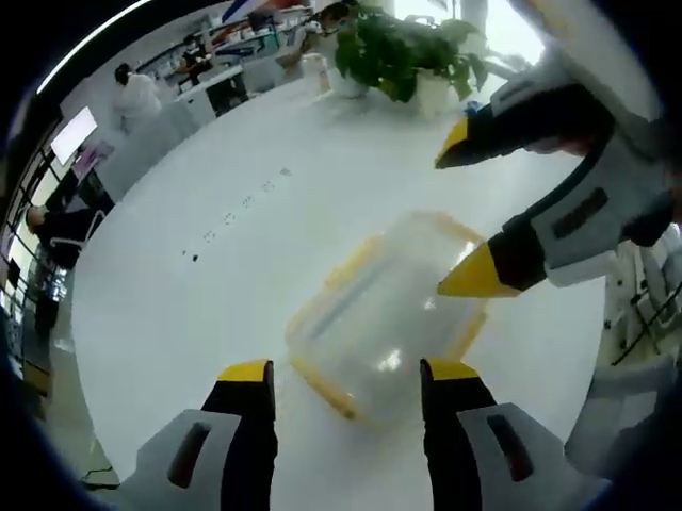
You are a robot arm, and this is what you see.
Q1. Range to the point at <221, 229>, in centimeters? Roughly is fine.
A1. Estimated at 31 centimeters.

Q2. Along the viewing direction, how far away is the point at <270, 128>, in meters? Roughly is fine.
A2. It's roughly 0.49 meters from the lens.

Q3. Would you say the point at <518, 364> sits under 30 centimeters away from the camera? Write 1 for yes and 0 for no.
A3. 1

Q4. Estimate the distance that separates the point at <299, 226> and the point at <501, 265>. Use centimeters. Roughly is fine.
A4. About 26 centimeters, straight-line.

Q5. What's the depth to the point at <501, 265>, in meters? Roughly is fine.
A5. About 0.08 meters from the camera.

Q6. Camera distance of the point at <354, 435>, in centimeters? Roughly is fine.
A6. Depth: 16 centimeters.

